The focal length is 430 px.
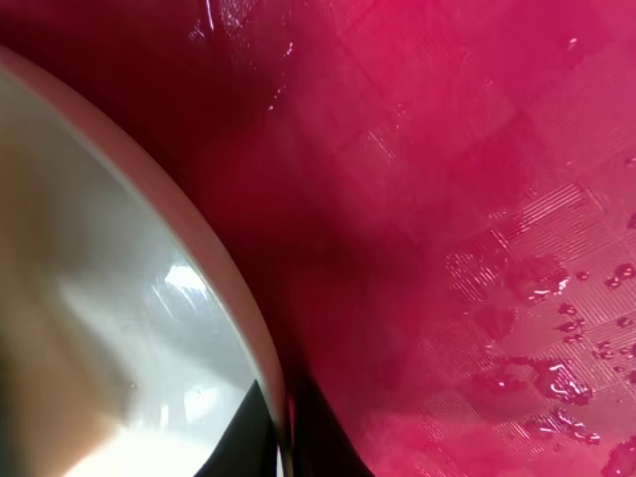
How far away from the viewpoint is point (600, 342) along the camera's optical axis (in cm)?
7.5

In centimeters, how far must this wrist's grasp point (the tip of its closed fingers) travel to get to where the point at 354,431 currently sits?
1.8

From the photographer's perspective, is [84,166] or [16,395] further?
[16,395]

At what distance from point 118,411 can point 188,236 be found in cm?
6.3

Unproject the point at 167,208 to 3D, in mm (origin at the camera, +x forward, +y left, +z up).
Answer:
(82, 29, 6)

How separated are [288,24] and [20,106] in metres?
0.054

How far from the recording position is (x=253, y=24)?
66 mm

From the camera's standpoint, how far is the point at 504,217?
0.229ft

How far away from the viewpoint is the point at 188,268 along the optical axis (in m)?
0.087

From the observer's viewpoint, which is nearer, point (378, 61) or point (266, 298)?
point (378, 61)

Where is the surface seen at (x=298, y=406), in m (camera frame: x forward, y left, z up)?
(0.077, 0.004, -0.030)

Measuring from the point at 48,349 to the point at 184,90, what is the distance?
0.259ft

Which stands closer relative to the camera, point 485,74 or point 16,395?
point 485,74

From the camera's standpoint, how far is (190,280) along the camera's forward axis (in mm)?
89

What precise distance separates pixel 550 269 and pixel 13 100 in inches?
3.96

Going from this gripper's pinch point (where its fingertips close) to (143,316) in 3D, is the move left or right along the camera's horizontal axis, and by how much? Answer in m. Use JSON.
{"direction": "left", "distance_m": 0.033}

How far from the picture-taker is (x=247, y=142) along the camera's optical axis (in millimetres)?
75

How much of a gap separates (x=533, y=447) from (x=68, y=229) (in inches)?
4.18

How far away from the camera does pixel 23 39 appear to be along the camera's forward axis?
7.6 cm

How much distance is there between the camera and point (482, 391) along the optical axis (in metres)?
0.085

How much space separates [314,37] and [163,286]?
0.059m

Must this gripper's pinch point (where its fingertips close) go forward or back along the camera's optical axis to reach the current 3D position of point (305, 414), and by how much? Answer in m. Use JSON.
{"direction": "back", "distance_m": 0.022}

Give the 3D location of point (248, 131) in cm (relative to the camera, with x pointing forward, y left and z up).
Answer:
(7.4, 1.2, 1.8)

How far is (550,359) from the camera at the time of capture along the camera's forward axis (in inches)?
3.09

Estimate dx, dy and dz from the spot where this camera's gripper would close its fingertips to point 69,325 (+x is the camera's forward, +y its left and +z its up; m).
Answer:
(0.008, 0.055, 0.013)
